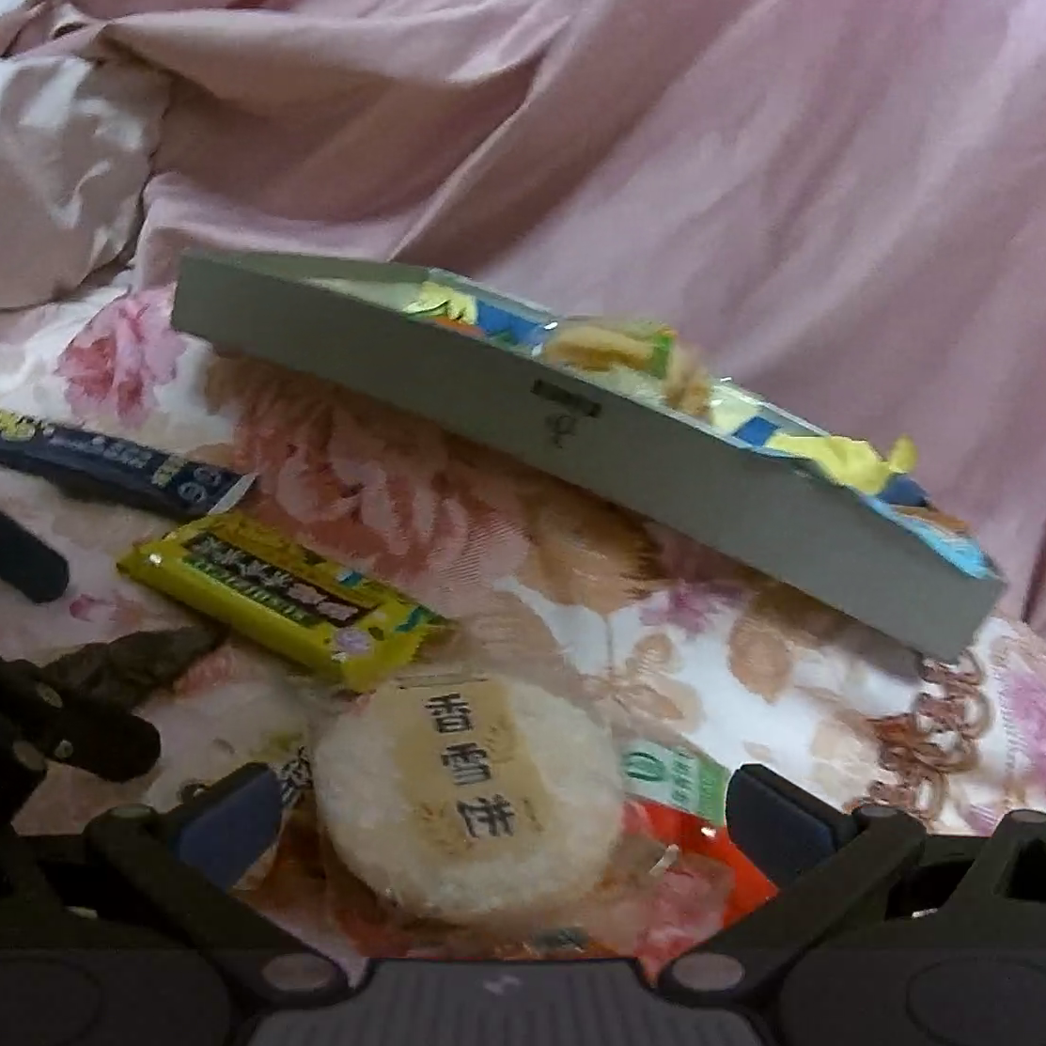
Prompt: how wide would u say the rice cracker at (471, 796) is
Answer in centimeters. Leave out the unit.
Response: 6.9

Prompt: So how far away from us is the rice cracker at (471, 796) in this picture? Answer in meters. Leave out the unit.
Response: 0.147

